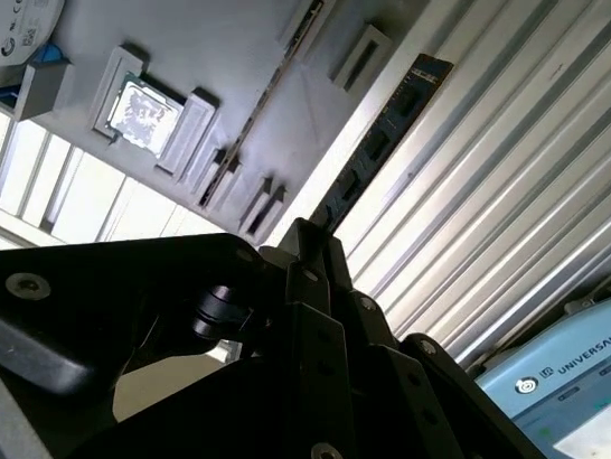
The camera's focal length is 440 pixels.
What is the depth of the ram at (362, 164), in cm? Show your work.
Physical size ≈ 6.3 cm
Endpoints: (321, 224), (436, 60)
Size in pixels = √((436 − 321)² + (224 − 60)²) = 200 px
Distance = focal length × physical size / size in pixels = 440 × 6.3 / 200 = 13.9 cm
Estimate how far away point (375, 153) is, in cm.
14.3
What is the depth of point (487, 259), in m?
0.330
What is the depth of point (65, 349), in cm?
6.7
